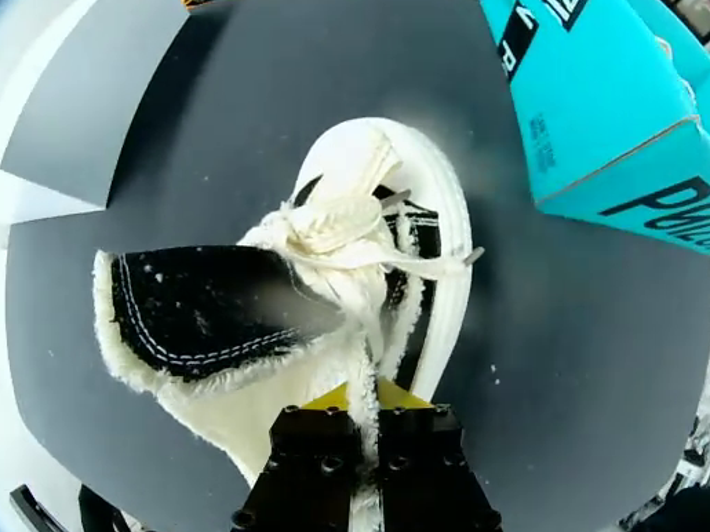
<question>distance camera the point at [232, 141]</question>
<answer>0.209 m, roughly.</answer>
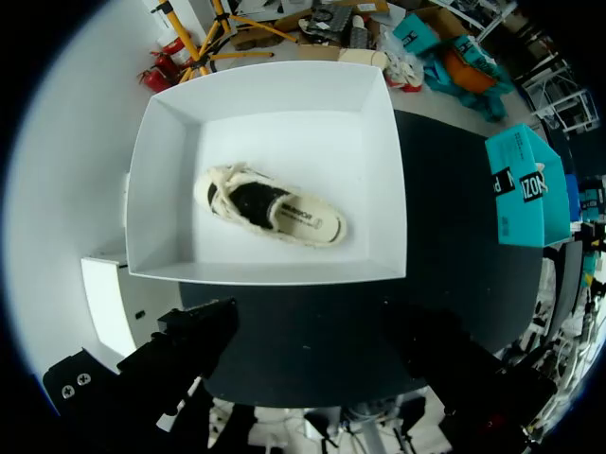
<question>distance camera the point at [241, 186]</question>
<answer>0.280 m, roughly.</answer>
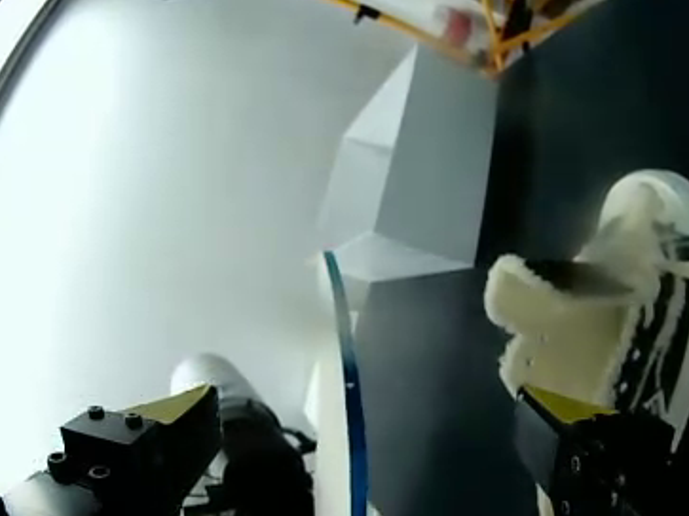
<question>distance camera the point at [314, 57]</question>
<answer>1.814 m, roughly.</answer>
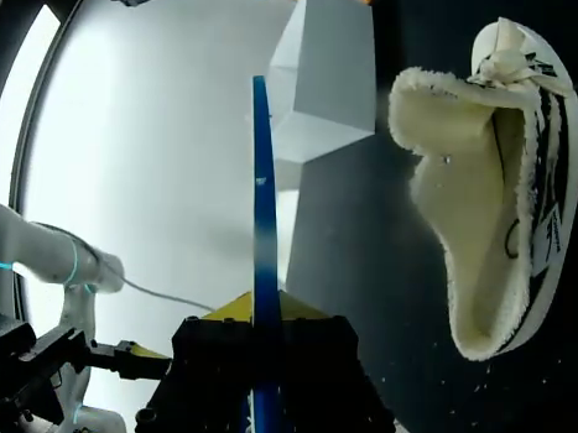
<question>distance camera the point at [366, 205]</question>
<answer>0.401 m, roughly.</answer>
